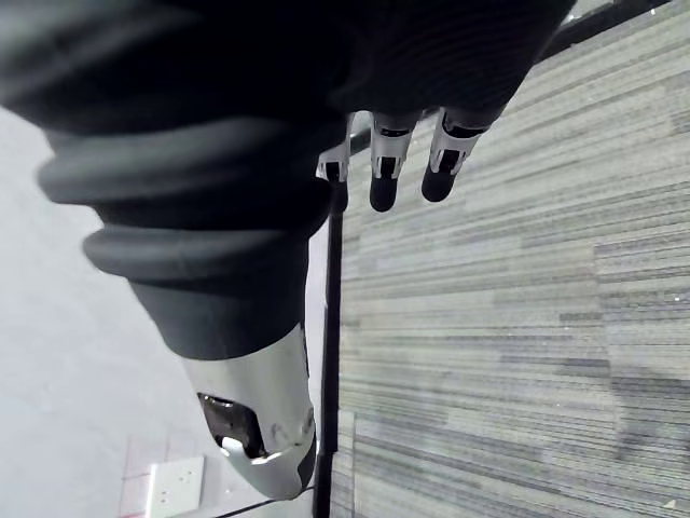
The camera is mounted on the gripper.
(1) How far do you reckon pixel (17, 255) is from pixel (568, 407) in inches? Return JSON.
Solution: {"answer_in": 32.5}
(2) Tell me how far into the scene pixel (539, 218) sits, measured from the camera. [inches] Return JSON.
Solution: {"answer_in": 22.7}
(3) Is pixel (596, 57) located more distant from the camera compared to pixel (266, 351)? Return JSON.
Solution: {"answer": true}
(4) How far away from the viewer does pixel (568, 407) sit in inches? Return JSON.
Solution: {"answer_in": 19.5}
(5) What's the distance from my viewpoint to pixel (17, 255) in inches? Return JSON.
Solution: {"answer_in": 17.3}
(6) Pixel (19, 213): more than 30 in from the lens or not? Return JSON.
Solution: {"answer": false}
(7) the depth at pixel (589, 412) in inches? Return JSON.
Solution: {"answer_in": 18.7}
